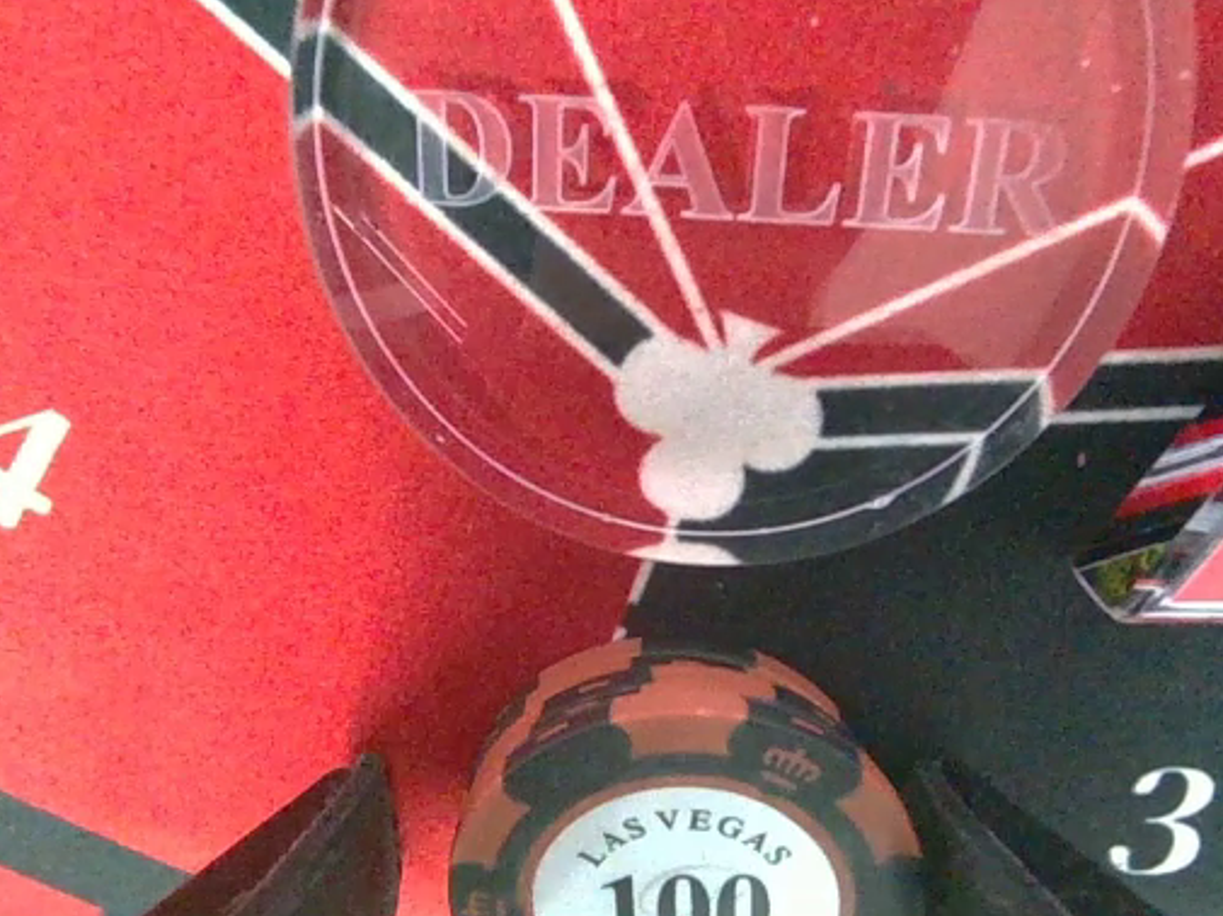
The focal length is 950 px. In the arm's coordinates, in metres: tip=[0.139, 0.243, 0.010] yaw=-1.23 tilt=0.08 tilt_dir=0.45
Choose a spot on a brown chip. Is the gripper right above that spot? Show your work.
Brown chip: at (688, 871)
Where the gripper would land: (649, 815)
Gap right in the picture ≈ 0.004 m
Gap up in the picture ≈ 0.007 m (as if seen from straight overhead; perspective puts the point's pixel below the landing spot)
Picture right, in the arm's axes = (cos(yaw), sin(yaw)) = (cos(-1.23), sin(-1.23)) = (0.334, -0.942)
Picture up, in the arm's axes = (-sin(yaw), cos(yaw)) = (0.942, 0.334)
Move = gap right · picture right + gap up · picture up = 0.004 · (0.334, -0.942) + 0.007 · (0.942, 0.334) = (0.008, -0.001) m
Target = tip + move = (0.139, 0.243) + (0.008, -0.001) = (0.147, 0.242) m
Length of the move = √(0.008² + (-0.001)²) = 0.008 m
Lined up (within 0.02 m)? 0.008 < 0.02, so yes
